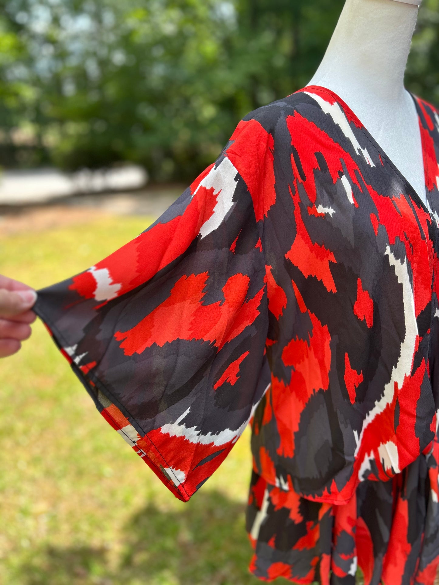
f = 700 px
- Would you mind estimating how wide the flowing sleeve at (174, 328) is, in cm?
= 24.0
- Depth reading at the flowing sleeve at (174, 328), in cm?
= 71.7
